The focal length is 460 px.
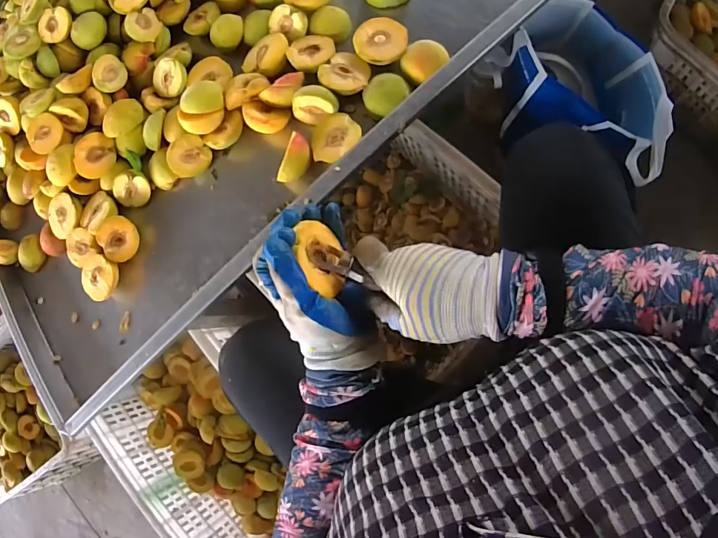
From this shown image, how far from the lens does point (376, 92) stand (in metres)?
0.521

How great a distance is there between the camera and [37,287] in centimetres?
66.6

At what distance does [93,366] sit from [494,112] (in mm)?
865

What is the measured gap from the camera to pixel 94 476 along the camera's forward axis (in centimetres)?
108.4

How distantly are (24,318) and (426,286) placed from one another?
68.7 centimetres

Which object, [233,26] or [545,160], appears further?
[233,26]

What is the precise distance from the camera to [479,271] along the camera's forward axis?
1.151ft

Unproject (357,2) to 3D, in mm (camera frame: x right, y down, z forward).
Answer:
(9, -379, 575)

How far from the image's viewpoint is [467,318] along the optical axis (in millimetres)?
345

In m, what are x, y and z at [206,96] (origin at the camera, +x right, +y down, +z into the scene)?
(-0.190, -0.222, 0.532)

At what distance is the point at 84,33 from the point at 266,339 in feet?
1.828

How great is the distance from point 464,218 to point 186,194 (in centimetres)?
51.2

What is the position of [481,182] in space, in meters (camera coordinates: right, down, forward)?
(0.185, -0.127, 0.659)

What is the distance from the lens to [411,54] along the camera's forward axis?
509 millimetres

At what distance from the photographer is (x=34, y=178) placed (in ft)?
2.088

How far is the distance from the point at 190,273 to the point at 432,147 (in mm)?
413

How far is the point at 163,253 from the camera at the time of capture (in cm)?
61.0

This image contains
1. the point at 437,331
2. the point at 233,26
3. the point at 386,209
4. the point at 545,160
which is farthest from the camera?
the point at 386,209

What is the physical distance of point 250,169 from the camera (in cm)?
59.7

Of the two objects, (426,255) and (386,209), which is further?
(386,209)

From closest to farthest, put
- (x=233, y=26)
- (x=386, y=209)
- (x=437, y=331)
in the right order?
1. (x=437, y=331)
2. (x=233, y=26)
3. (x=386, y=209)

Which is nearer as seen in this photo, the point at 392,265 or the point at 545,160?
the point at 392,265

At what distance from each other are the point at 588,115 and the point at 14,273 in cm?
103.8
